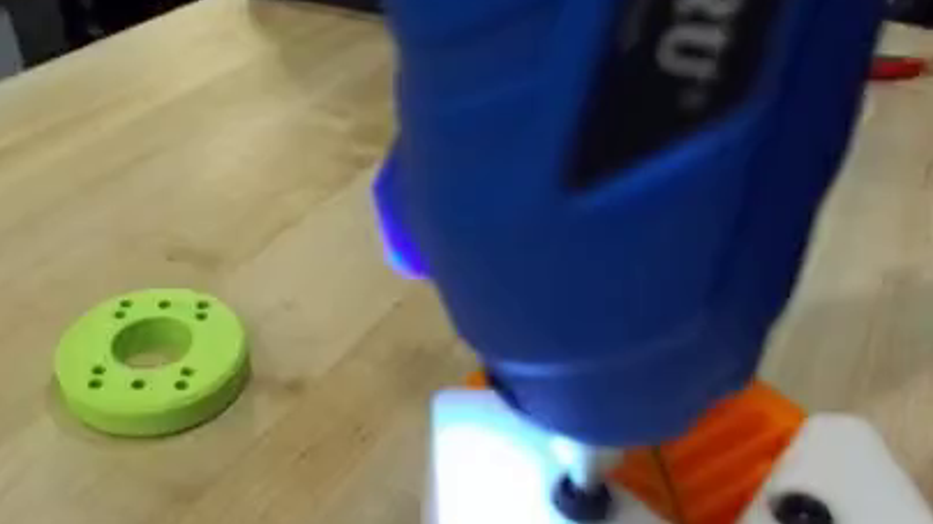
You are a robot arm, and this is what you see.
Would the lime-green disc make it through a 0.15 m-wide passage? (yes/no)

Yes.

